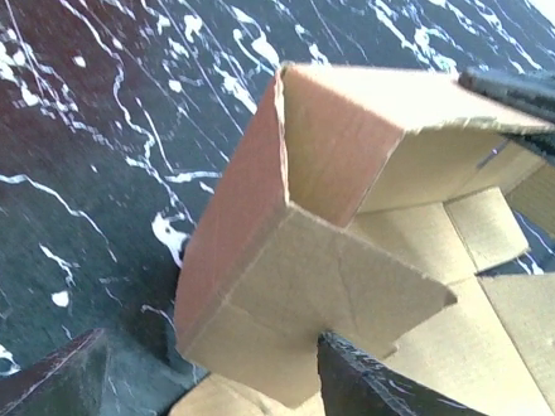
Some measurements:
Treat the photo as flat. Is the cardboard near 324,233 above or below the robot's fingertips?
above
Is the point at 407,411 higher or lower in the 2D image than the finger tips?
lower
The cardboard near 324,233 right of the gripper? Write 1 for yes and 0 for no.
1
